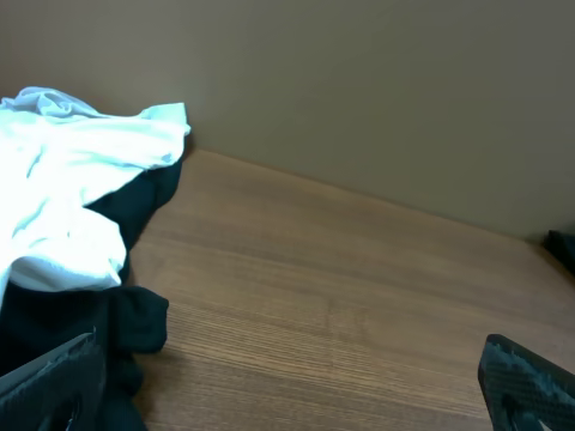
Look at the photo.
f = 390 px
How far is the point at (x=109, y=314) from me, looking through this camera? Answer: Around 0.242m.
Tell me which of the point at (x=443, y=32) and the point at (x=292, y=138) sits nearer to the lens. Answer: The point at (x=443, y=32) is closer.
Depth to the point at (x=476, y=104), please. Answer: Its depth is about 0.556m.
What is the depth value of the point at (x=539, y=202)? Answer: The point at (x=539, y=202) sits about 0.636m away.
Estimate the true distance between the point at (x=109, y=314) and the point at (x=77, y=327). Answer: 0.029m
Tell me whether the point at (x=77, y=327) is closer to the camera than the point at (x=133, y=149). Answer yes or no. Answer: yes
